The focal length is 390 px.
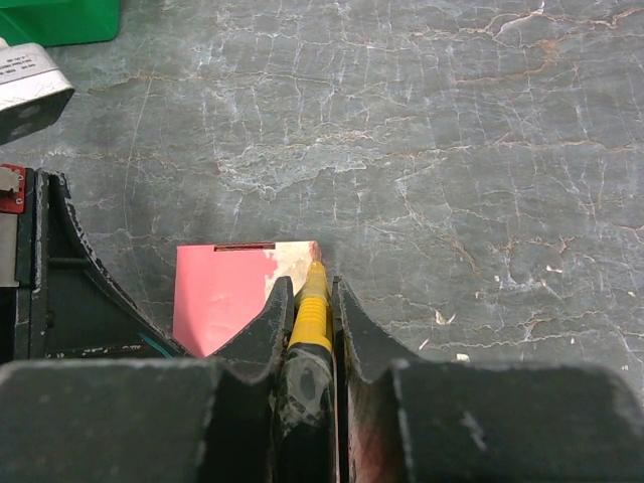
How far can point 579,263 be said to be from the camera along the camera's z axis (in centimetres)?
23.2

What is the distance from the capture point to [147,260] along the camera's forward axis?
25.0 centimetres

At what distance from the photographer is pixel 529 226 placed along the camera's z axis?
23.9 cm

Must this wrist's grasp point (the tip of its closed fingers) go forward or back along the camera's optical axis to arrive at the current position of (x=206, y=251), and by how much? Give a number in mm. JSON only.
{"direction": "forward", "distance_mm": 72}

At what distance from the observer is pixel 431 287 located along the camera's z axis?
235 millimetres

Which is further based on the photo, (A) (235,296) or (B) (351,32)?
(B) (351,32)

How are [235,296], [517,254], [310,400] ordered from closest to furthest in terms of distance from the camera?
[310,400], [235,296], [517,254]

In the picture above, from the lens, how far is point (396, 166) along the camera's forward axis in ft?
0.827

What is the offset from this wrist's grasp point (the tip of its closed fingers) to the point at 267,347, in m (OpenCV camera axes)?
(-0.009, 0.005, -0.064)

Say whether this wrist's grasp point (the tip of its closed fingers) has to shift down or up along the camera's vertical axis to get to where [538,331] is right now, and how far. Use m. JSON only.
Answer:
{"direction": "down", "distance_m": 0.033}

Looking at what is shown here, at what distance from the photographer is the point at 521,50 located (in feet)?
0.867

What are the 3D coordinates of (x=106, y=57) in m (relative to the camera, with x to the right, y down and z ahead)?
(-0.156, -0.135, 0.284)

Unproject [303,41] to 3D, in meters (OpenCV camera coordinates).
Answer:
(-0.012, -0.142, 0.276)

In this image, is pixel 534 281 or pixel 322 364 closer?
pixel 322 364

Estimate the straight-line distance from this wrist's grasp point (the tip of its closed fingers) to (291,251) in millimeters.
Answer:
71

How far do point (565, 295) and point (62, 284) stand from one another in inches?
10.26

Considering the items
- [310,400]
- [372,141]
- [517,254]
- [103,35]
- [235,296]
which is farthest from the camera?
[103,35]

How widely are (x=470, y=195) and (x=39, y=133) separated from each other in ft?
0.975

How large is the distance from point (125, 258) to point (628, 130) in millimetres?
331

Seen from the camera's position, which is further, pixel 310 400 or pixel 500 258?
pixel 500 258

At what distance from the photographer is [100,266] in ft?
0.561

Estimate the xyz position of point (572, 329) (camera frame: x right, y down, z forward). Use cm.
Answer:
(14.5, 5.0, 22.5)

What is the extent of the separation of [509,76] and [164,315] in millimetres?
272

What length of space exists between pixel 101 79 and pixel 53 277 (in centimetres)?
18.3

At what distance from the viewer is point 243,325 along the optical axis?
211 mm

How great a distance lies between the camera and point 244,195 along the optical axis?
10.02 inches

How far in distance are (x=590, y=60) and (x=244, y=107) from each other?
234 millimetres
